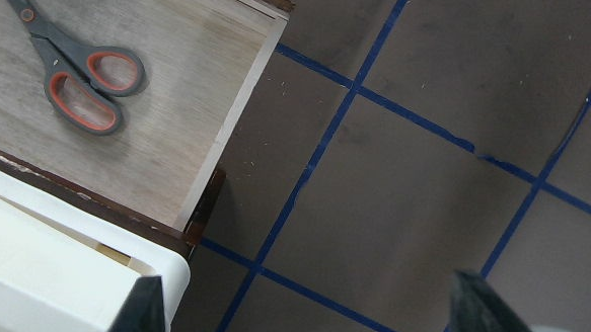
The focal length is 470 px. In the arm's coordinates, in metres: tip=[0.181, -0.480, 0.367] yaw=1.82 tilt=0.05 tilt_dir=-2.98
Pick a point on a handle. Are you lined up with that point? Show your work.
Handle: at (74, 98)
Going straight down, the gripper lands at: (281, 147)
Offset right in the image ≈ -0.177 m
Offset up in the image ≈ 0.063 m
Image right, in the arm's axes = (cos(yaw), sin(yaw)) = (cos(1.82), sin(1.82)) = (-0.247, 0.969)
Image up, in the arm's axes = (-sin(yaw), cos(yaw)) = (-0.969, -0.247)
Move = offset right × image right + offset up × image up = -0.177 × (-0.247, 0.969) + 0.063 × (-0.969, -0.247) = (-0.017, -0.187) m
Goal = tip + move = (0.181, -0.480) + (-0.017, -0.187) = (0.164, -0.667) m
Distance to move = √((-0.017)² + (-0.187)²) = 0.188 m
Lined up (within 0.02 m)? 0.188 ≥ 0.02, so no
